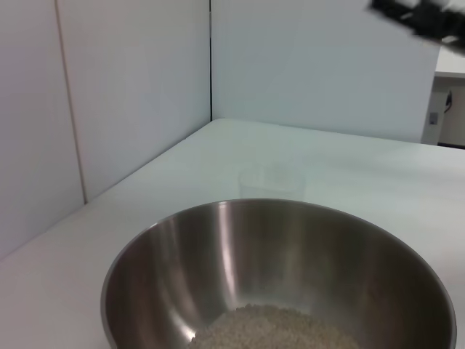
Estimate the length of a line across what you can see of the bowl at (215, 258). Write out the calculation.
True size ≈ 21.8 cm
Opposite edges: (108, 274), (434, 274)
Size in the image = 434 - 108 = 326 px
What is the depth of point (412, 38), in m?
0.711
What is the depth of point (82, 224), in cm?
52.1
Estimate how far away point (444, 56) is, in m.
1.694
